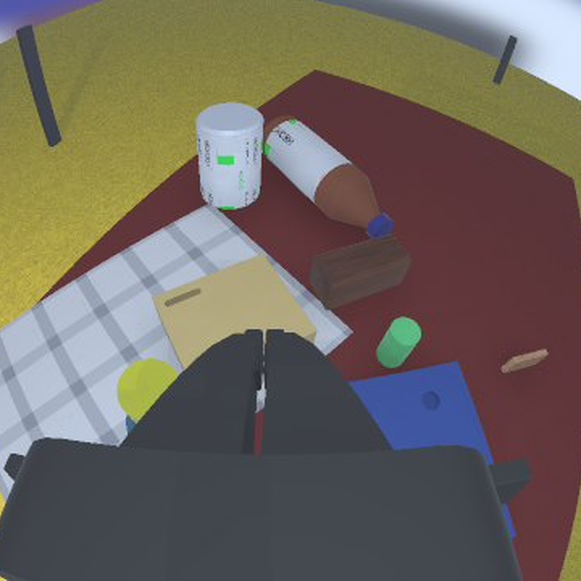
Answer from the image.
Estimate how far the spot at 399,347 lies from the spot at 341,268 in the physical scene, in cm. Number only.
9
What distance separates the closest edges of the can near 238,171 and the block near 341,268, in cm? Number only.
13
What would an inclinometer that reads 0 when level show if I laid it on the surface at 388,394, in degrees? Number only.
0
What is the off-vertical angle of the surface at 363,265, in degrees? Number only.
88
